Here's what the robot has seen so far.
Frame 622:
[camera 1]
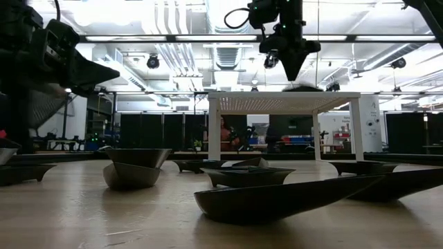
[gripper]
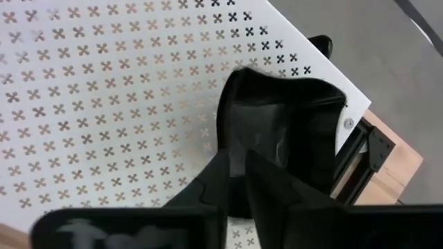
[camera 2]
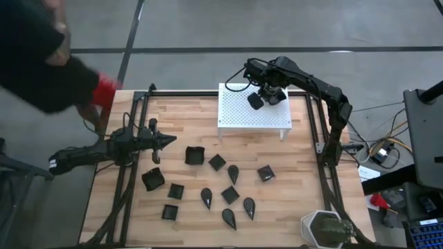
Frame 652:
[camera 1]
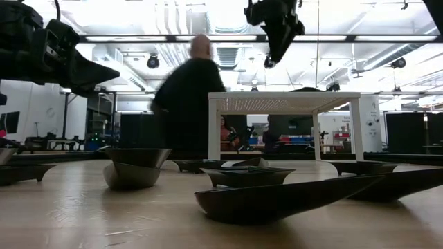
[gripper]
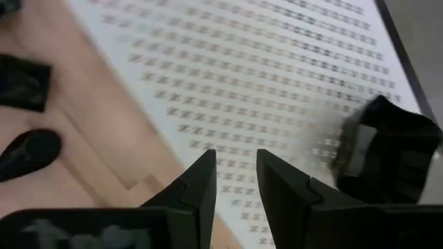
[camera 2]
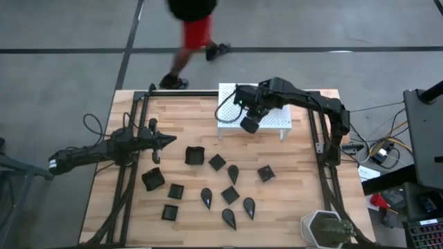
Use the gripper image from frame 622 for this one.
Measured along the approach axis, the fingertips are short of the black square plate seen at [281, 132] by sixty-seven millimetres.
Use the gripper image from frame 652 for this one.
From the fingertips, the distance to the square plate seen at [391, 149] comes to one hundred sixty-nine millimetres.
